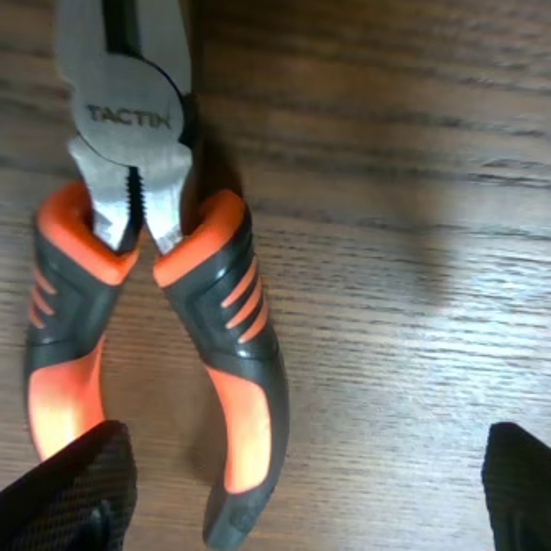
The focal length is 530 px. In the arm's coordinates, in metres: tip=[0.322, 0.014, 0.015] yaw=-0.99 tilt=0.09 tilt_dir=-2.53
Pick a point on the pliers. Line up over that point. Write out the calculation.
Pliers: pixel (123, 51)
Spot straight below the gripper: (305, 356)
Offset right in the image ≈ -0.025 m
Offset up in the image ≈ 0.066 m
Image right, in the arm's axes = (cos(yaw), sin(yaw)) = (cos(-0.99), sin(-0.99)) = (0.549, -0.836)
Image up, in the arm's axes = (-sin(yaw), cos(yaw)) = (0.836, 0.549)
Move = offset right · image right + offset up · image up = -0.025 · (0.549, -0.836) + 0.066 · (0.836, 0.549) = (0.041, 0.057) m
Target = tip + move = (0.322, 0.014) + (0.041, 0.057) = (0.363, 0.071) m
Length of the move = √(0.041² + 0.057²) = 0.070 m
Lined up before moving (within 0.02 m)? 0.070 ≥ 0.02, so no
